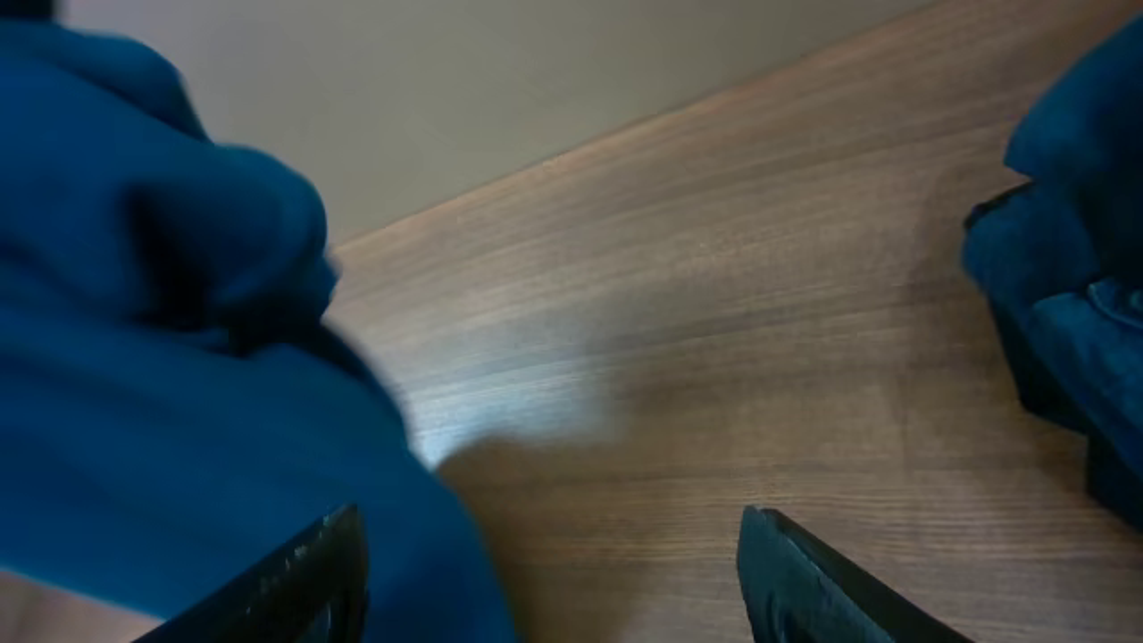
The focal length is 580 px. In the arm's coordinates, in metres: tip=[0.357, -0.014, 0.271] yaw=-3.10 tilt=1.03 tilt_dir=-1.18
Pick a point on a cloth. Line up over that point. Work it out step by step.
Cloth: pixel (1054, 243)
Where the gripper would land: (825, 607)
Gap right in the picture ≈ 0.135 m
Gap up in the picture ≈ 0.138 m
Picture right, in the arm's axes = (cos(yaw), sin(yaw)) = (cos(-3.10), sin(-3.10)) = (-0.999, -0.042)
Picture up, in the arm's axes = (-sin(yaw), cos(yaw)) = (0.042, -0.999)
Move = gap right · picture right + gap up · picture up = 0.135 · (-0.999, -0.042) + 0.138 · (0.042, -0.999) = (-0.129, -0.144) m
Goal = tip + move = (0.357, -0.014) + (-0.129, -0.144) = (0.228, -0.158) m
Length of the move = √((-0.129)² + (-0.144)²) = 0.193 m
Lined up before the move (within 0.02 m)? 0.193 ≥ 0.02, so no
